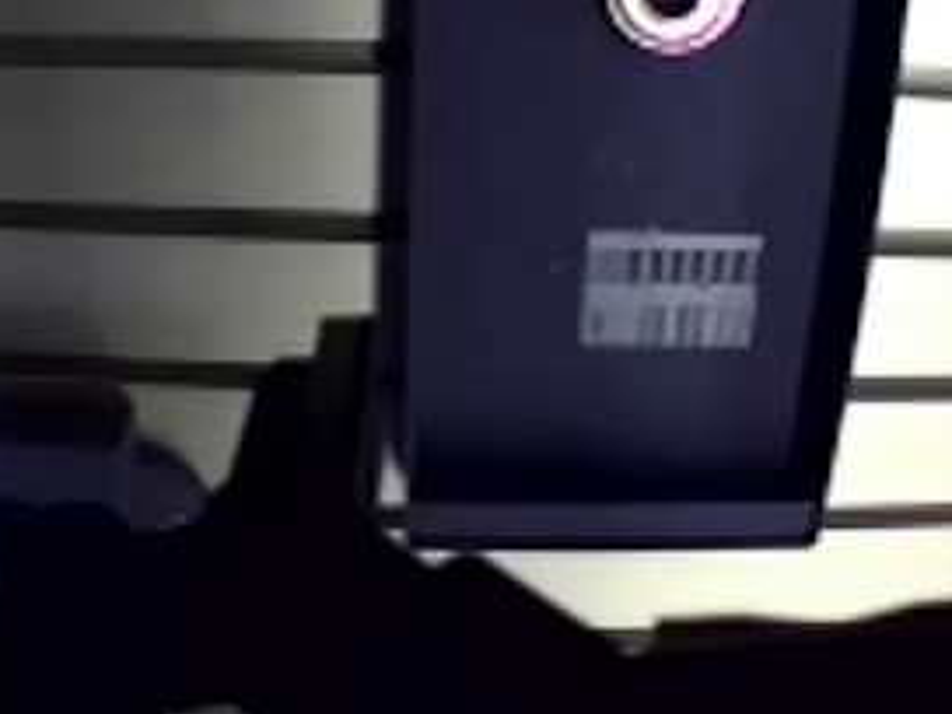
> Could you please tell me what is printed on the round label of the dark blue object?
The label is rectangular, not round, and its print is too blurry to read.
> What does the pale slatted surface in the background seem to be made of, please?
It's hard to be certain, but it looks like painted wood, metal or plastic slats.
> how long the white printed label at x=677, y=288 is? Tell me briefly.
Around 2.0 inches long.
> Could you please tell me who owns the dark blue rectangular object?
The photo can't show that.
